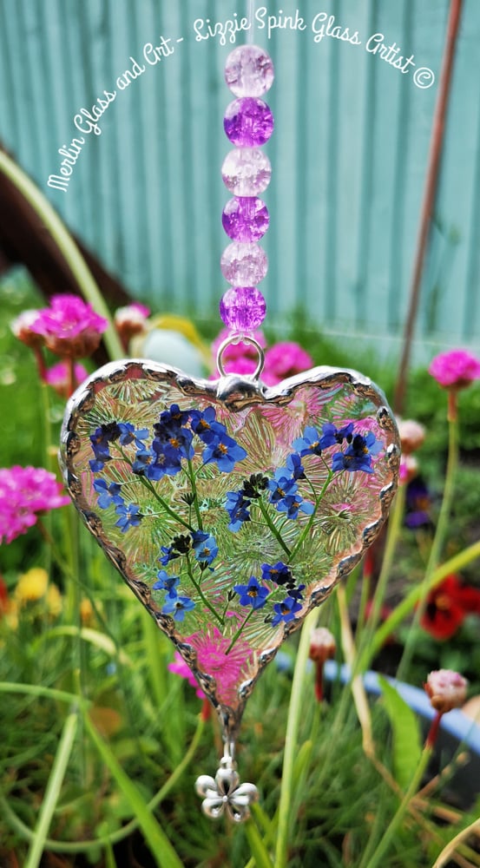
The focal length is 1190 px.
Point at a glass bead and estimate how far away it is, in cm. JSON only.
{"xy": [249, 71], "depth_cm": 27.0}
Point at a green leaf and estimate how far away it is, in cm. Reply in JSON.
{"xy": [402, 734], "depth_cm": 36.3}
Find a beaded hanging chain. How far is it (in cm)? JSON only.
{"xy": [246, 191], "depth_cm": 27.6}
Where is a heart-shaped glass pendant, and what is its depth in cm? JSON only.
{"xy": [228, 509], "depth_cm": 28.7}
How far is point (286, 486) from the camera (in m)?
0.285
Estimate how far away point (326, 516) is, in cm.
29.1
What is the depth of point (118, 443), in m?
0.284
